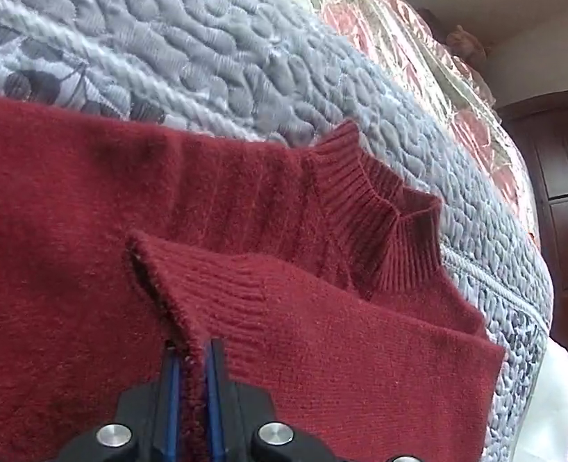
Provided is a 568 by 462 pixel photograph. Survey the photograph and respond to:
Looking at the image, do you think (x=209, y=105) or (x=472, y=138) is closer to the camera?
(x=209, y=105)

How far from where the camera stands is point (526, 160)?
5.018 ft

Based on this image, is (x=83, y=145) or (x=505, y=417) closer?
(x=83, y=145)

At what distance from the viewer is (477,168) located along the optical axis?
46.3 cm

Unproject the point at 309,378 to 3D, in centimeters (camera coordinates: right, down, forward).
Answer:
(1.3, 6.4, 18.0)

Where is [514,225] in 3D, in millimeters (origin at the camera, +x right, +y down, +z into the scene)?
(310, -9, 510)

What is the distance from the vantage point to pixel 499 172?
1200 millimetres

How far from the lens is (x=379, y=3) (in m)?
1.087

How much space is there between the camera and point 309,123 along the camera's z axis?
0.957ft

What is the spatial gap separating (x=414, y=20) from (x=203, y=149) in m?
1.270

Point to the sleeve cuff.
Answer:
[185,284]

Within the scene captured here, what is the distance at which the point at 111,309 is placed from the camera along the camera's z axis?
16.7cm

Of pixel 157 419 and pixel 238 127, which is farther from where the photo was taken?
pixel 238 127

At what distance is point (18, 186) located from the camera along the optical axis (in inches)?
5.85

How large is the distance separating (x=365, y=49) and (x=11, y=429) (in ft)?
3.302

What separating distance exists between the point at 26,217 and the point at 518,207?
1330 millimetres

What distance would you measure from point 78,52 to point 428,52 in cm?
124.1

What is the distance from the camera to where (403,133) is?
1.174 feet
